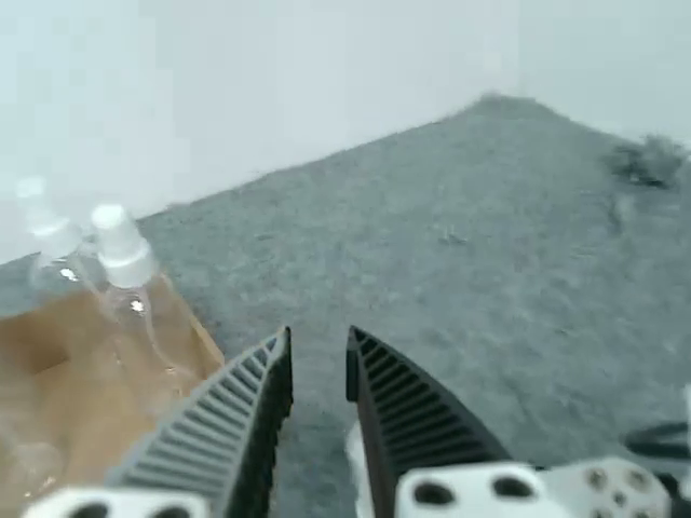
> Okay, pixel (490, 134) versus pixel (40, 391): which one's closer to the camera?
Pixel (40, 391).
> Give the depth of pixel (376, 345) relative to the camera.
0.123 m.
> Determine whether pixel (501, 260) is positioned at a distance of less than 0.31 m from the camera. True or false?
False.
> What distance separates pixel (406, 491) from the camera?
0.076 m.
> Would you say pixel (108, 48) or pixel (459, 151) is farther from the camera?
Pixel (459, 151).
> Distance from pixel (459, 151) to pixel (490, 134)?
0.069 m.
